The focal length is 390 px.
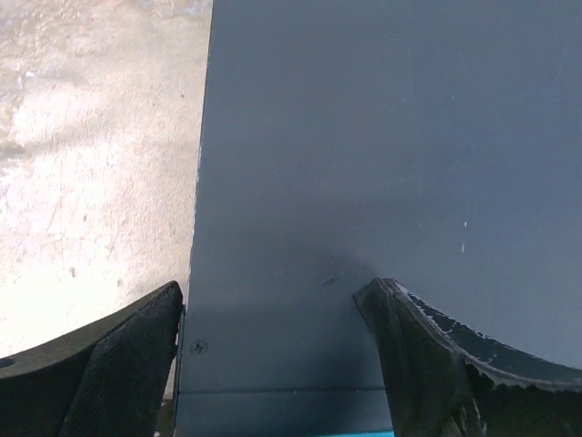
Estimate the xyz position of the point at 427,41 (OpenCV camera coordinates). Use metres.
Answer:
(0.063, -0.081, 0.177)

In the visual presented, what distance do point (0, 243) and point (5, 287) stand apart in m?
0.018

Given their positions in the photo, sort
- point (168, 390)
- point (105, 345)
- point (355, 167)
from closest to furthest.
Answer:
point (105, 345)
point (168, 390)
point (355, 167)

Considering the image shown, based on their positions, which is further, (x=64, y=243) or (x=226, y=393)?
(x=64, y=243)

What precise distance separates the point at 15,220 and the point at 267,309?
112 mm

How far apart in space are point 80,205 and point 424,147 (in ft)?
0.494

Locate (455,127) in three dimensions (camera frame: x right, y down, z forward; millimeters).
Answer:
(74, -41, 173)

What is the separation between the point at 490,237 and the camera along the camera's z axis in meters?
0.168

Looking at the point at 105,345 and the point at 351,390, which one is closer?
the point at 105,345

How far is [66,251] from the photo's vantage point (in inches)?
6.56

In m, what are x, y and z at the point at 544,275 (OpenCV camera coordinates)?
(0.115, 0.026, 0.172)

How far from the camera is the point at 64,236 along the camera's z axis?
0.549 ft

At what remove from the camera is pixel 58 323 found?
0.162 m

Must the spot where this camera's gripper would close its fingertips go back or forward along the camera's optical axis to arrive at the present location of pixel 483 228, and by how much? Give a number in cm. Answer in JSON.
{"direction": "forward", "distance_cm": 2.0}

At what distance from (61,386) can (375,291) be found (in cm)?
10.3

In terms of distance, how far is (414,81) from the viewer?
0.172 meters

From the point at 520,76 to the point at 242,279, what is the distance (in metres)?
0.165

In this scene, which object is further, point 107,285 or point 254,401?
point 107,285

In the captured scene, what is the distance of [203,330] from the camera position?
13.6 centimetres

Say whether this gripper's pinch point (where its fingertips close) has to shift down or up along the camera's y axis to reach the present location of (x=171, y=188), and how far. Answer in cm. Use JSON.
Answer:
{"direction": "up", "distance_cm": 3.9}

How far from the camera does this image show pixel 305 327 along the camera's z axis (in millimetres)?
144

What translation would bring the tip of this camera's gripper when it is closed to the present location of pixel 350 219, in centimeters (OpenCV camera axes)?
(2.7, -2.5, 0.7)

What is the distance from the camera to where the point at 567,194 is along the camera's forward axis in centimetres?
18.2

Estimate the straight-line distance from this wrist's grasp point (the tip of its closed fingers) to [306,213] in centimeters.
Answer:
2.9

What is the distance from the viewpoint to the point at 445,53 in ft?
0.585

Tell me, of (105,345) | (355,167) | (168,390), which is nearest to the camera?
(105,345)

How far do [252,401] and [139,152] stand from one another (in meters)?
0.117
